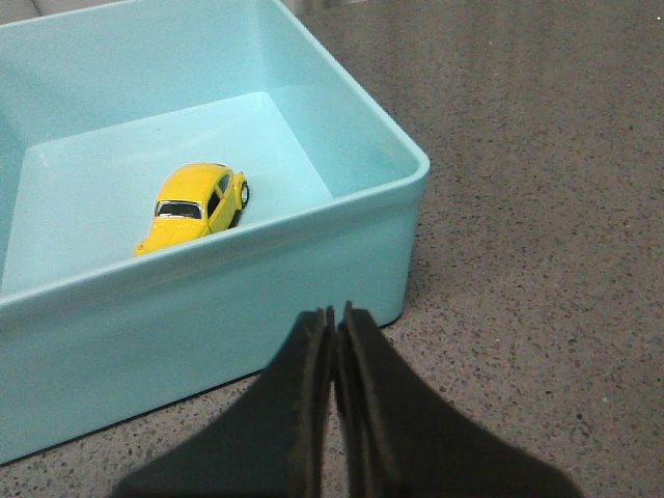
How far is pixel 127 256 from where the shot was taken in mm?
332

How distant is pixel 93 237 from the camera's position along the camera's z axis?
35.0 centimetres

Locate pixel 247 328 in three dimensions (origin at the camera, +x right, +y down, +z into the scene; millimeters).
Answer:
(-39, 47, 233)

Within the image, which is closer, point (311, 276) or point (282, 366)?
point (282, 366)

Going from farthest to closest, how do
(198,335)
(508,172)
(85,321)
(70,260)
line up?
(508,172) → (70,260) → (198,335) → (85,321)

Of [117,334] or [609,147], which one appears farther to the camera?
[609,147]

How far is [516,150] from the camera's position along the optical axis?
38.4 cm

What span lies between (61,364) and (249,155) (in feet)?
0.773

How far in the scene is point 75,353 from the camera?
0.663 feet

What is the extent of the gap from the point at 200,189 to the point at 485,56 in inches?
13.26

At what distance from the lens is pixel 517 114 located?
16.64 inches

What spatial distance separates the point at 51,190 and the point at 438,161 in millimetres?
298

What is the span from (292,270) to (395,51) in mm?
388

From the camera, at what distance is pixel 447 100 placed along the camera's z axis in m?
0.451

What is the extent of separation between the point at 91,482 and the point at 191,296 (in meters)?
0.102

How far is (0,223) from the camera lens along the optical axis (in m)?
0.351

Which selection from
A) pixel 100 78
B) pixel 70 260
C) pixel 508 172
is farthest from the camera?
pixel 100 78

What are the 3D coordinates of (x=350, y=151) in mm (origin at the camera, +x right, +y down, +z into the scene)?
(10, -44, 302)

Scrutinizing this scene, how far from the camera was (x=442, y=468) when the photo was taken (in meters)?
0.060

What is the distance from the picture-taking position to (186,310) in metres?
0.209

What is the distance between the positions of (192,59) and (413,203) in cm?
31.1

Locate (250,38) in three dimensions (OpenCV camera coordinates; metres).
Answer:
(-0.073, -0.165, 0.452)

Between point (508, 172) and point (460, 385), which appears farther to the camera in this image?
point (508, 172)
